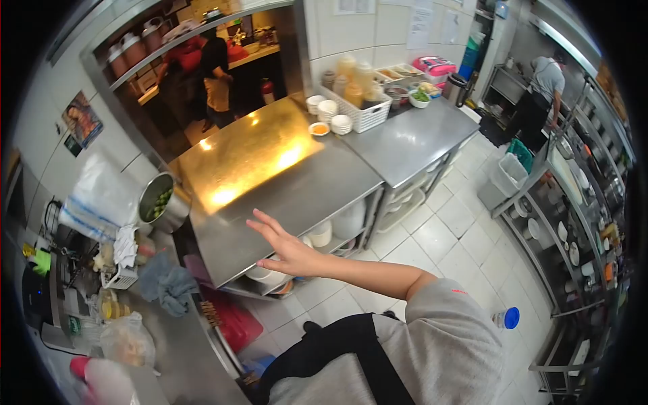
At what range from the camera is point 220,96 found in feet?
4.89

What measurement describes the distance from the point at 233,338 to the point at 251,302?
0.43 metres

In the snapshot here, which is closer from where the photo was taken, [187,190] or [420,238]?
[187,190]

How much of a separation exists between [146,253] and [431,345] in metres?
0.80

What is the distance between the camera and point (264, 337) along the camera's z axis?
1.14 m

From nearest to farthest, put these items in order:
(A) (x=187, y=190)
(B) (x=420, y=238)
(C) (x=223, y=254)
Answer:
1. (C) (x=223, y=254)
2. (A) (x=187, y=190)
3. (B) (x=420, y=238)

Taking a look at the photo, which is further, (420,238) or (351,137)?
(420,238)

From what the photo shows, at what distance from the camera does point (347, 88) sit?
2.111ft

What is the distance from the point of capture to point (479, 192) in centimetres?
141.3

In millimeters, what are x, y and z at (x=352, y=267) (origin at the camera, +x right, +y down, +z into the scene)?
(47, 95, 338)

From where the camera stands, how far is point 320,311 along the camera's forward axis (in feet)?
3.86

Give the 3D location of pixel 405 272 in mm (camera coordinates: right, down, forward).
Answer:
(148, 112, 346)

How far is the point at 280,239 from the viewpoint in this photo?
33.3cm

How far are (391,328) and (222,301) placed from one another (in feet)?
3.43

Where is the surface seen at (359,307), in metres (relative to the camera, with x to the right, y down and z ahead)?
(0.218, 0.601, 1.175)

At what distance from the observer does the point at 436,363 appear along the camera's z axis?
128 mm

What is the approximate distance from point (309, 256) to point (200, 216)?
0.47 metres

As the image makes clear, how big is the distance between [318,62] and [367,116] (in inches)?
12.25

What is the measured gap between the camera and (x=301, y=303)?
1.20 metres

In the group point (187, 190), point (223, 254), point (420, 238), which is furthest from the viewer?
point (420, 238)

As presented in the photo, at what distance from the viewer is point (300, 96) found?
77.1 cm

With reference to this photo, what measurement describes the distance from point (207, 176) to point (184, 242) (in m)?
0.48

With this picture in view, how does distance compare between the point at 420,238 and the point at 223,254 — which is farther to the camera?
the point at 420,238
